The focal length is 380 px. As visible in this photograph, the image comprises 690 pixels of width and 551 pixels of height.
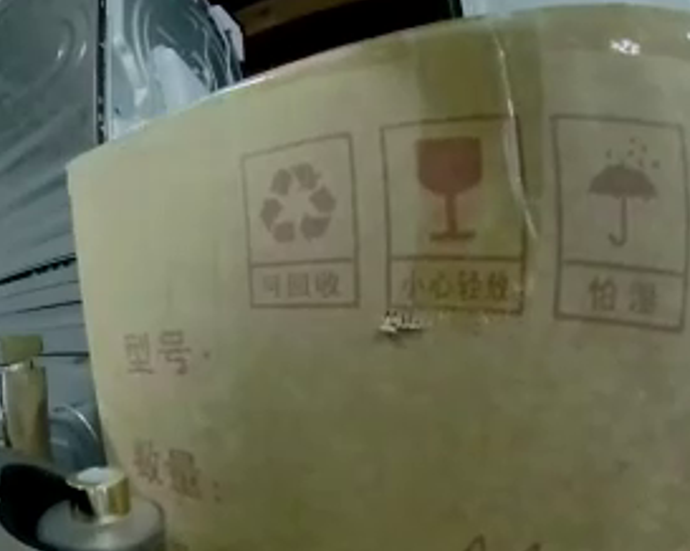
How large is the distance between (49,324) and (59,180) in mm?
274

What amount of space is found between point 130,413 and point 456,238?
206 millimetres

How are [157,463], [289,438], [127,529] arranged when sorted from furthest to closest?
[157,463], [289,438], [127,529]

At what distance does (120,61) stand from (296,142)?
709 millimetres

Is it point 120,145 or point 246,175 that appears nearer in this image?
point 246,175

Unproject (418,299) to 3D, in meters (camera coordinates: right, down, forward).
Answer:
(0.028, 0.009, 0.154)

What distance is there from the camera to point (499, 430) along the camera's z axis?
14.6cm

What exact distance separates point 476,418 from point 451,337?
0.107ft

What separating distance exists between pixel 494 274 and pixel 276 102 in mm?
109

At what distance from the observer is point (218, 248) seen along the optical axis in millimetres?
180

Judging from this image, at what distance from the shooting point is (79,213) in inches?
8.52

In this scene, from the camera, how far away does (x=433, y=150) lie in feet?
0.499

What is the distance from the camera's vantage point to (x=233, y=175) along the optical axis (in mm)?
176

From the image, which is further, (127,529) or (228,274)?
(228,274)

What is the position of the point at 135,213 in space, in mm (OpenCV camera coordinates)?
(-112, -41, 198)

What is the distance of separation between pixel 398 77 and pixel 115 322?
0.641ft

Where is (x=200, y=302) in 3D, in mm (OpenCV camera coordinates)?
(-70, 11, 184)

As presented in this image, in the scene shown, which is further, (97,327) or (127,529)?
(97,327)

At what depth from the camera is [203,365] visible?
18.4cm

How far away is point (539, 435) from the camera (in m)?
0.143

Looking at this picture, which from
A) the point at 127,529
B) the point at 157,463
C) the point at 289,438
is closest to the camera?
the point at 127,529

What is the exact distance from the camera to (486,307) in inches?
5.83

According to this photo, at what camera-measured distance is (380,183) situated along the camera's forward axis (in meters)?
0.158
